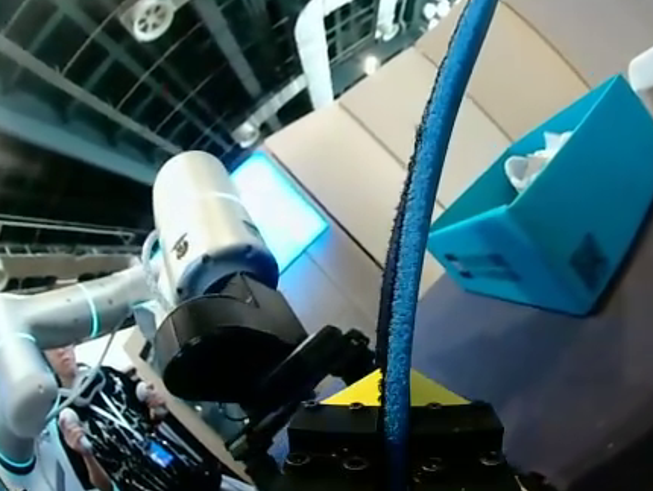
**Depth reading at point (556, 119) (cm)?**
40.0 centimetres

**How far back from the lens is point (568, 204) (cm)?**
23.1 centimetres

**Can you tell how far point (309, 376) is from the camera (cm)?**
18.1 centimetres

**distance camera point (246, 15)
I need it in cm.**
395.6 centimetres

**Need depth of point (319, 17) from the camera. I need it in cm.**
424.2 centimetres

